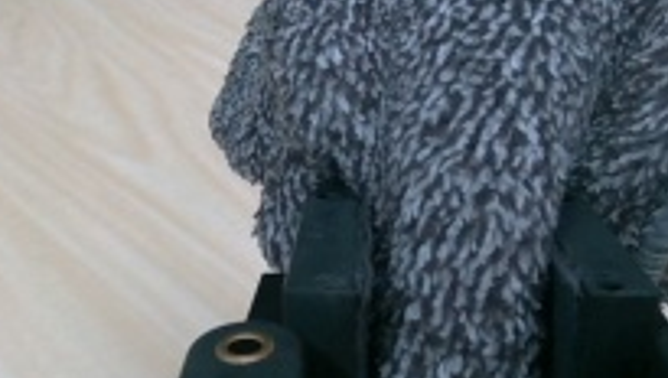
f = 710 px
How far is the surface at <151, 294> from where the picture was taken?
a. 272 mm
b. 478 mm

a

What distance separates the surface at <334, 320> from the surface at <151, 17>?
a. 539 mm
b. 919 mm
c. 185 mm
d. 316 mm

d

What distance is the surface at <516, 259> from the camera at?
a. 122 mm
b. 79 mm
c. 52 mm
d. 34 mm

b

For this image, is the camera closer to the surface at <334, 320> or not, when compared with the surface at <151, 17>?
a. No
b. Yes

b

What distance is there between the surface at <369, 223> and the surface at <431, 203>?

11 mm

